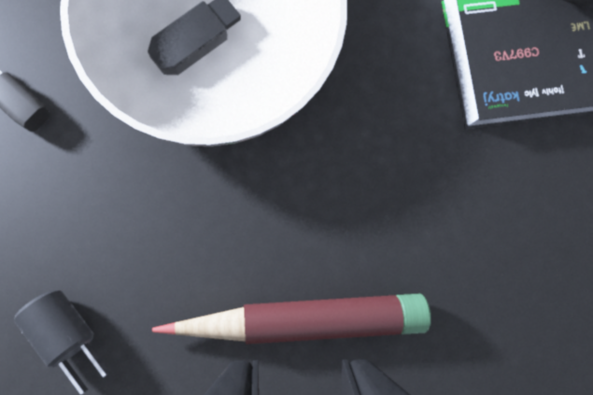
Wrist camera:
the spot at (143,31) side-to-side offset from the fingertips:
0.07 m left
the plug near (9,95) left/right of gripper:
left
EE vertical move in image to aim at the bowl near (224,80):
up
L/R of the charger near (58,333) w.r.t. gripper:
left
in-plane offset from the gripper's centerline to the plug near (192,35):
0.05 m left, 0.11 m up
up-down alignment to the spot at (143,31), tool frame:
0.11 m up
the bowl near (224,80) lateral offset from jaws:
0.03 m left
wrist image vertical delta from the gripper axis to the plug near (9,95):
0.08 m up
